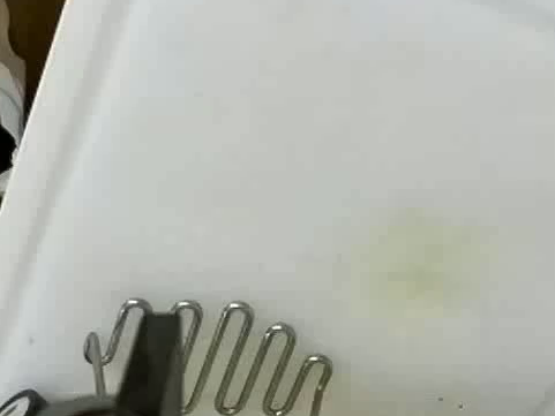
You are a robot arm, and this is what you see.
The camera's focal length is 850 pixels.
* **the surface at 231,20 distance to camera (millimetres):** 326
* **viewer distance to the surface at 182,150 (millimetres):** 346
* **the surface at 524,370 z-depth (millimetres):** 405
